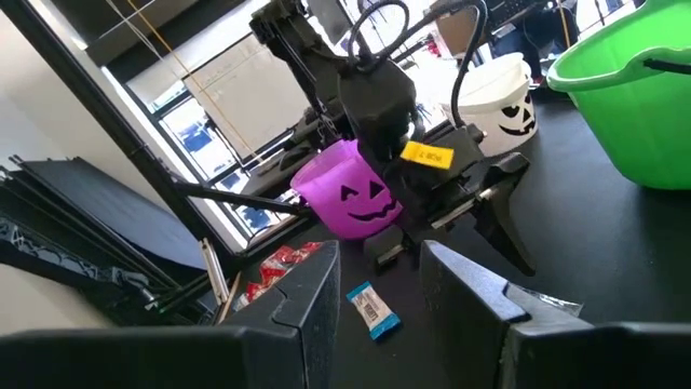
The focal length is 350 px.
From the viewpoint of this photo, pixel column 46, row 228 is 229.6 centimetres away.
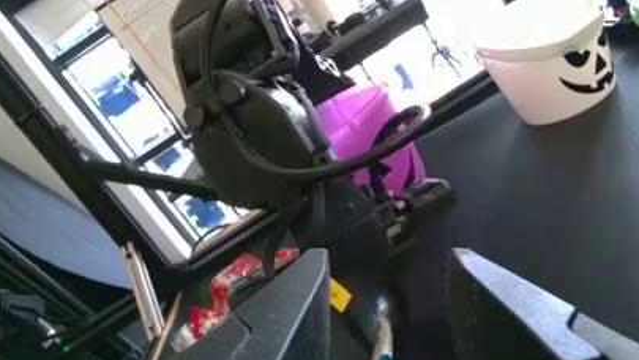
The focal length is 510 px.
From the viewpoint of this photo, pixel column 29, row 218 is 299.9 centimetres away.
